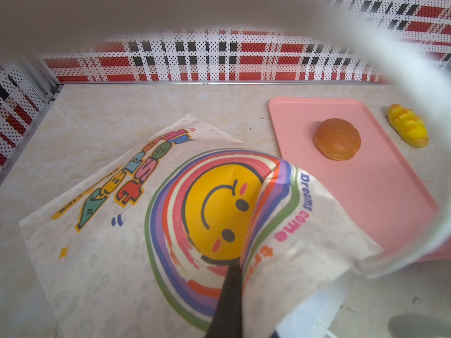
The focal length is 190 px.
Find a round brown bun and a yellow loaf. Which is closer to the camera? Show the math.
Round brown bun: at (337, 139), depth ~ 37.8 cm
Yellow loaf: at (409, 124), depth ~ 44.5 cm
Comparison: 37.8 < 44.5
Closer to the camera: round brown bun
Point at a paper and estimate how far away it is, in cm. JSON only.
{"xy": [196, 203], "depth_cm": 12.9}
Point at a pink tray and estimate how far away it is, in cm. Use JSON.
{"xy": [384, 197], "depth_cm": 35.6}
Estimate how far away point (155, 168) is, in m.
0.176
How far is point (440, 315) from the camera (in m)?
0.261
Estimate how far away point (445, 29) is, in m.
0.549
